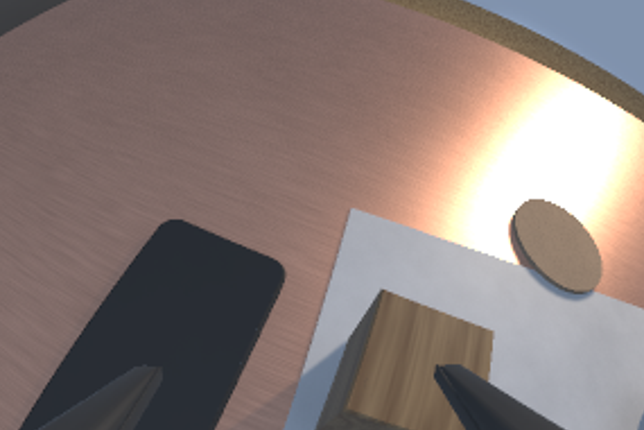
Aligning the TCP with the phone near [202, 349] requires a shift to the left.
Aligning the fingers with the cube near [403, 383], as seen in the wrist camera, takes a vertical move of 1 centimeter down.
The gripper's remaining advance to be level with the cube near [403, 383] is 1 centimeter.
